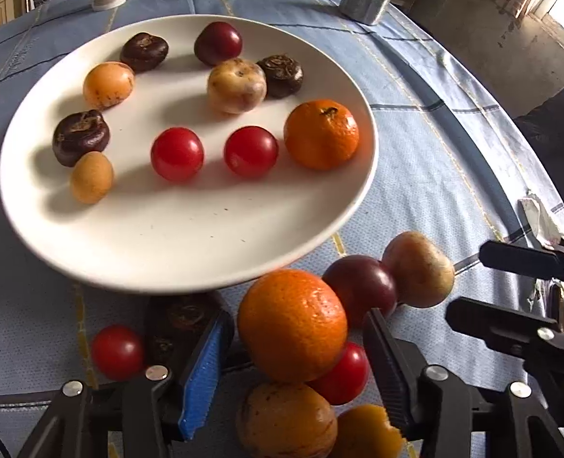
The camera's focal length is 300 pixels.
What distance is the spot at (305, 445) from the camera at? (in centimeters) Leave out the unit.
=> 9.1
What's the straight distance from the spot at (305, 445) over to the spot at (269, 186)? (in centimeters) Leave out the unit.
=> 13.9
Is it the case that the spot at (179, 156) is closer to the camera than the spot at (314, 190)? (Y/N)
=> Y
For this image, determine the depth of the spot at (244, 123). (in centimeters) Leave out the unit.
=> 19.9
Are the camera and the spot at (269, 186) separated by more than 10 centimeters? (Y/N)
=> Y
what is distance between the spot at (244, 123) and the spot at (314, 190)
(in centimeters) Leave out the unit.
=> 7.2
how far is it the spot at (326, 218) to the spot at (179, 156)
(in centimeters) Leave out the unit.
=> 8.3
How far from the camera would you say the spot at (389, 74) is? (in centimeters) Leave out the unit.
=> 29.7
